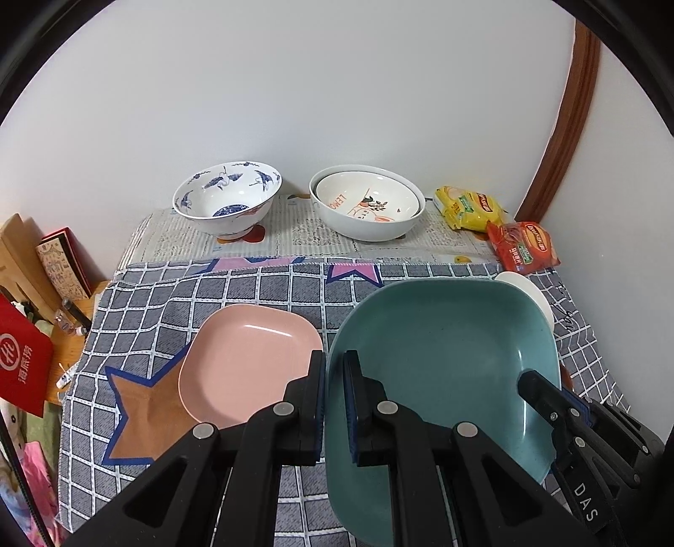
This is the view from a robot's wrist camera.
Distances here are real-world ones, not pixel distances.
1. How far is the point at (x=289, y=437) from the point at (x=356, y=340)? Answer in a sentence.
The segment joining the point at (x=289, y=437) and the point at (x=356, y=340) has a length of 6.4 cm.
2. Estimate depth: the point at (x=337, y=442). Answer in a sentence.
In camera coordinates, the point at (x=337, y=442) has a depth of 10.5 cm.
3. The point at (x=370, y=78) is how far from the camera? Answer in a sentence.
Along the camera's viewing axis, the point at (x=370, y=78) is 33.1 cm out.
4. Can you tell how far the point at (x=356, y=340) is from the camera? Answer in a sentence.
The estimated depth of the point at (x=356, y=340) from the camera is 12.5 cm.
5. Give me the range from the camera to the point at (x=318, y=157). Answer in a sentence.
The point at (x=318, y=157) lies at roughly 44.8 cm from the camera.
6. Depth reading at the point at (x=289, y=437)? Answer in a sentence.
The point at (x=289, y=437) appears at a camera distance of 7.0 cm.
